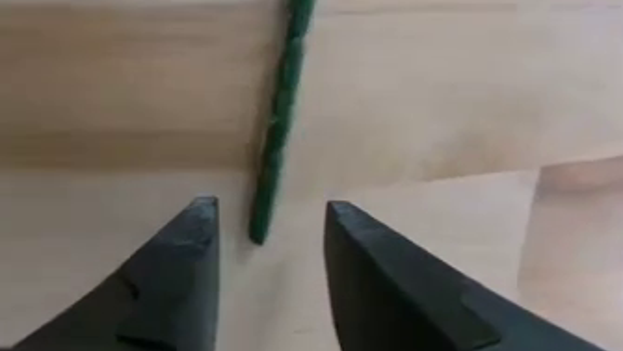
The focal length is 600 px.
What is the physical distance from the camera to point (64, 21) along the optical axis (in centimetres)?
8.7

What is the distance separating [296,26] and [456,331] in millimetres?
61

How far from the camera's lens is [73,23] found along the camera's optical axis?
0.288ft

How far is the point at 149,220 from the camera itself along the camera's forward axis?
10.7 centimetres

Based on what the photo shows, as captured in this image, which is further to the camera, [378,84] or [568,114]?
[568,114]

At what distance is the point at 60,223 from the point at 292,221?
0.045 m

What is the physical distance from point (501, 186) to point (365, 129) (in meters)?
0.041

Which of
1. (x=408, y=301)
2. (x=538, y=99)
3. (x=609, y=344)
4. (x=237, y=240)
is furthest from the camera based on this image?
(x=609, y=344)

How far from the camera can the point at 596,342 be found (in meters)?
0.183

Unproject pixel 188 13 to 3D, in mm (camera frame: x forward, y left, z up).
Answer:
(96, 20, 27)

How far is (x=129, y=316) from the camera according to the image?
64 mm

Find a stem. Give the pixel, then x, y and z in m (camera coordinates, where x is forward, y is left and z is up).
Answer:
[298, 8], at (0.104, 0.003, 0.029)

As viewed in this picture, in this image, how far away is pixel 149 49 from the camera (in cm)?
9.5

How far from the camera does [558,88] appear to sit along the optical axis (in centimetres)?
14.0

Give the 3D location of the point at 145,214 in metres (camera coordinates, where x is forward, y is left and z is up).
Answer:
(0.106, 0.030, -0.007)

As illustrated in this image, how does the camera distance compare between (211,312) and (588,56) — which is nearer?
(211,312)

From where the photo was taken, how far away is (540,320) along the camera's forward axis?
6.9cm
